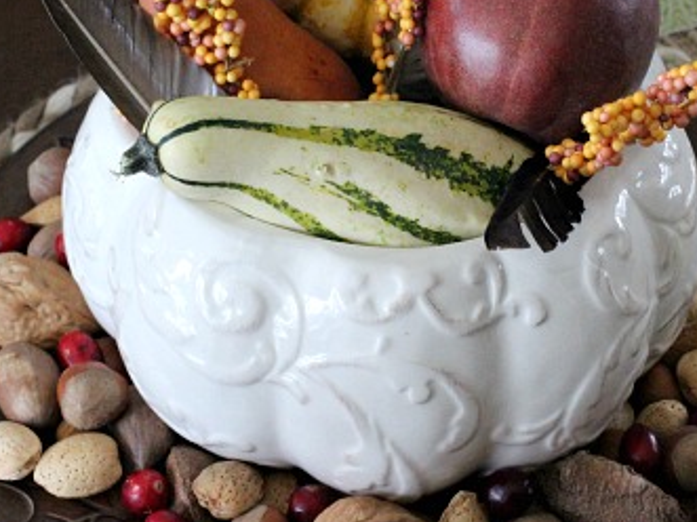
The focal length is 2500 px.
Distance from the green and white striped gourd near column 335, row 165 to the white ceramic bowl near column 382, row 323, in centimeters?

Around 5.5 cm.

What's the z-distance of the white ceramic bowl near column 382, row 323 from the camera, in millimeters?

Close to 839 mm.

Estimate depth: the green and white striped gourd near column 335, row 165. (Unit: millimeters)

It's about 840 mm away.

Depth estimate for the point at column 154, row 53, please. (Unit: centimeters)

That's 88.9 cm.

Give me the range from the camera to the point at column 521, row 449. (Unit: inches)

Somewhere near 34.9 in.

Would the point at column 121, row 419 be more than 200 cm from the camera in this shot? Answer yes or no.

no

